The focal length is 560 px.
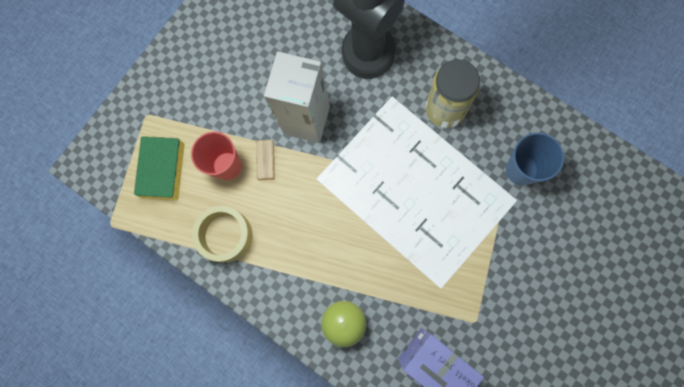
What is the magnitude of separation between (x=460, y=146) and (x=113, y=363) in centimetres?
125.3

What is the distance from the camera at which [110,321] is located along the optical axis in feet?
5.575

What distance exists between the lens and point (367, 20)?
2.813 feet

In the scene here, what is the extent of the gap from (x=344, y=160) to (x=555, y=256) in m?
0.413

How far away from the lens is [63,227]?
1756mm

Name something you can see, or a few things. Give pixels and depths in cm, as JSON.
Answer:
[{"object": "box", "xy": [436, 364], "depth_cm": 82.3}, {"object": "cup", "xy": [215, 156], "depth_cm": 103.8}]

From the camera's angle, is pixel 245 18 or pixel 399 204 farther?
pixel 245 18

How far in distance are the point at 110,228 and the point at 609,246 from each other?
140.8cm

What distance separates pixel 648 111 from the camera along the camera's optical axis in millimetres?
1740

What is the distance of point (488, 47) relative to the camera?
1.798m

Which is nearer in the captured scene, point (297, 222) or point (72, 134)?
point (297, 222)

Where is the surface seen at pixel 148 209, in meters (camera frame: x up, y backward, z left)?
(-0.029, -1.040, 0.357)

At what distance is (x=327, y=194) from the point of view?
1.031 m

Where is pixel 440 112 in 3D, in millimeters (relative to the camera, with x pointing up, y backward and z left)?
(139, -969, -170)

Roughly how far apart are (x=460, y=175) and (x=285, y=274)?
363 mm

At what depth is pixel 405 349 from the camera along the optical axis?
38.06 inches

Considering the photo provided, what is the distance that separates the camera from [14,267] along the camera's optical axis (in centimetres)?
174.1

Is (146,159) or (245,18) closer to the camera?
(146,159)
